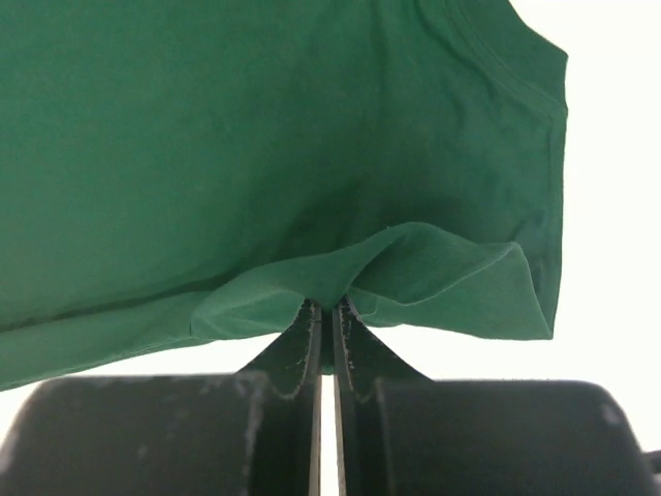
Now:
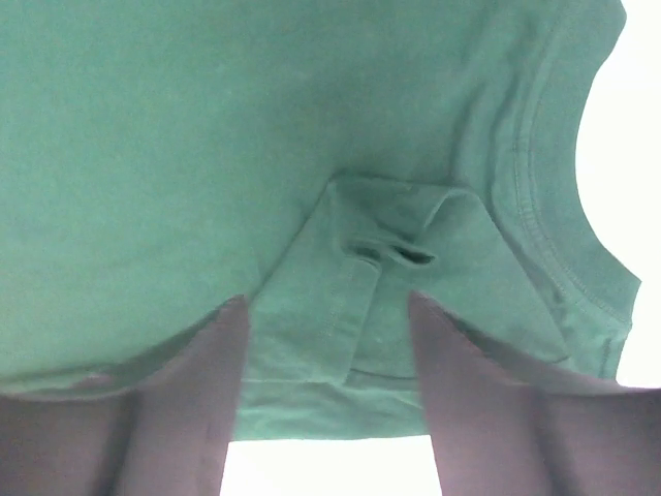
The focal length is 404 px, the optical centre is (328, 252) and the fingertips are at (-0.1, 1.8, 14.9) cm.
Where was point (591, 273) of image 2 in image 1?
[517, 55]
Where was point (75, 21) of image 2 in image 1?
out of view
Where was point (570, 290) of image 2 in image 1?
[501, 77]
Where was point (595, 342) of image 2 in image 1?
[536, 140]
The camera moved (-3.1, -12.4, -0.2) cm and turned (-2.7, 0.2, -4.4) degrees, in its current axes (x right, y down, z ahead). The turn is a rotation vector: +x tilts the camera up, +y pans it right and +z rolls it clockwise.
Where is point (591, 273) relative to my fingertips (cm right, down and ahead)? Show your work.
Match in image 1: (517, 55)
Lens distortion: small
Without the rotation = (517, 55) rotated by (2.7, -0.2, 4.4) degrees = (535, 47)
Disparity in y = 47 - 273 = -226 px
Pixels from centre = 47 - 252 = -205 px
Depth = (focal length · move down - pixels from centre · move ahead) / disparity = (404 · (-12.4) - (-205) · (-0.2)) / (-226) = (-5009.6 - 41) / (-226) = -5050.6 / (-226) = 22.3 cm
Right of the camera ≈ 14.8 cm
Down from the camera ≈ 1.2 cm
Offset = (right, down, depth) - fingertips = (14.8, 1.2, 22.3) - (-0.1, 1.8, 14.9) = (14.9, -0.6, 7.4) cm
Between the fingers? no
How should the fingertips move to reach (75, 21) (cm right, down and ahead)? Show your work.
Match in image 1: out of view, so can't triangulate
Depth by eye ≈ 22.6 cm
Right of the camera ≈ -14.3 cm
Down from the camera ≈ -13.1 cm
Offset = (right, down, depth) - fingertips = (-14.3, -13.1, 22.6) - (-0.1, 1.8, 14.9) = (-14.2, -14.9, 7.7) cm
Between the fingers? no
